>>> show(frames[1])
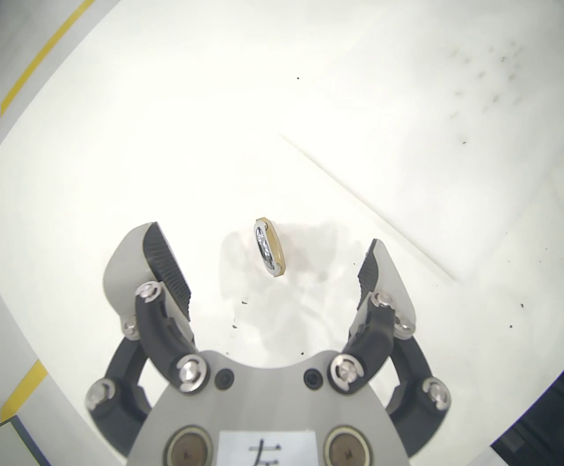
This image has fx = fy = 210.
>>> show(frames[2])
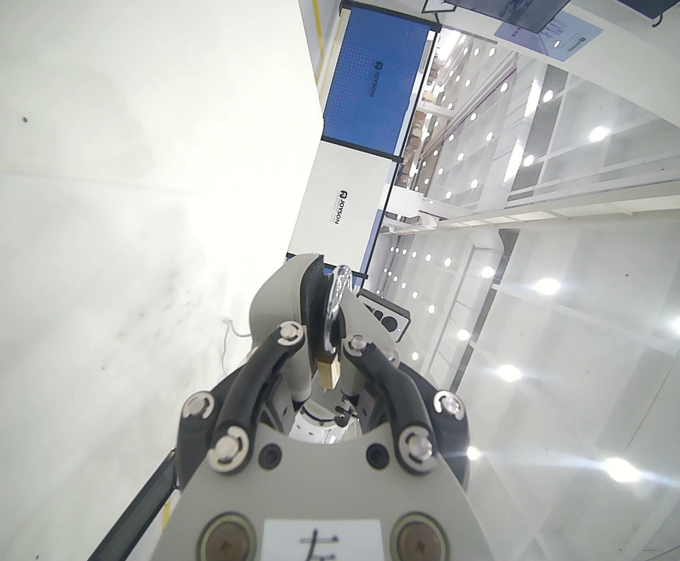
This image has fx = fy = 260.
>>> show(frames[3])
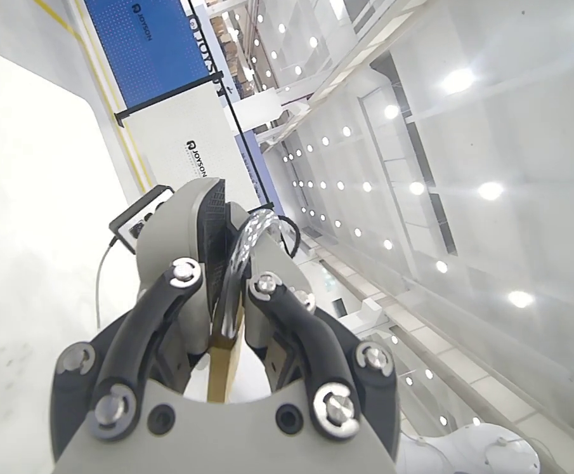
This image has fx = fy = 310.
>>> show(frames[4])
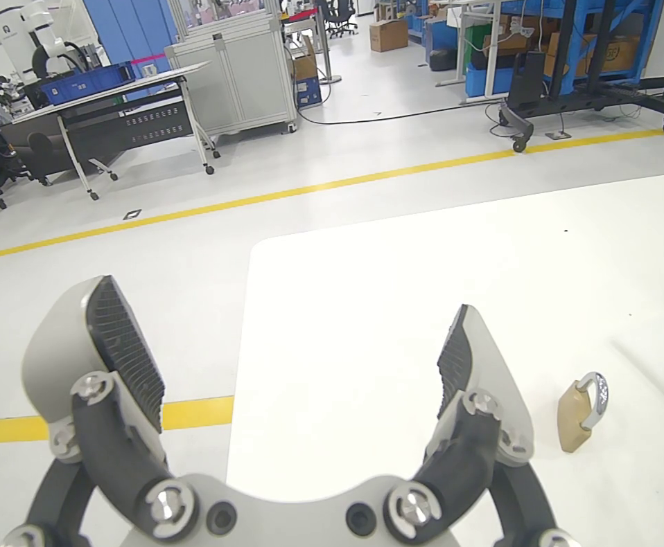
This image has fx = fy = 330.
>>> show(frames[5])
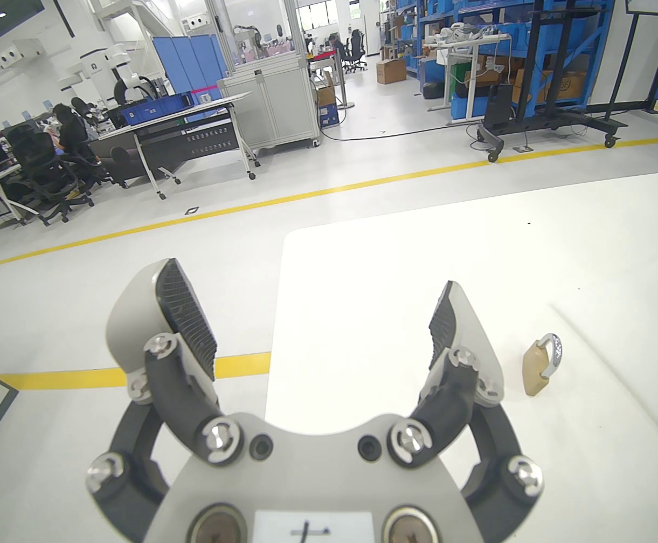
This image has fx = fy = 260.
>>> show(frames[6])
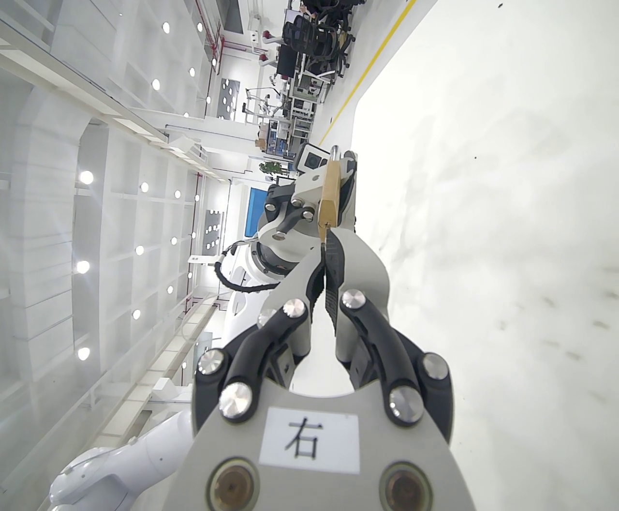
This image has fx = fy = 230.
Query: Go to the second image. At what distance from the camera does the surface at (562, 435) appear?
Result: about 514.5 centimetres
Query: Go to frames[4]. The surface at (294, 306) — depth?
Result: about 39.3 centimetres
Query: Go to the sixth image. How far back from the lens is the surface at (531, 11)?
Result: about 15.6 centimetres
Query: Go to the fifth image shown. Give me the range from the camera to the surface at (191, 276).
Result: about 165.6 centimetres
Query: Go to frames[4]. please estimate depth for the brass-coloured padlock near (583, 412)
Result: about 24.0 centimetres
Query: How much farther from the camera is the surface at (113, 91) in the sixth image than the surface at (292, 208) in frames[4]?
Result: 144.5 centimetres
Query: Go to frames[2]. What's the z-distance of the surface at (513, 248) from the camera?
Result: about 727.1 centimetres
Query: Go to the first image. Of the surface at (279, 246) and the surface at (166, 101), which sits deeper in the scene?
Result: the surface at (166, 101)
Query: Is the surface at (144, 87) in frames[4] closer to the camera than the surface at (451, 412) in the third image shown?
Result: yep
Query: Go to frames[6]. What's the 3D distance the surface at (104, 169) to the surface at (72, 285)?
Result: about 194.0 centimetres
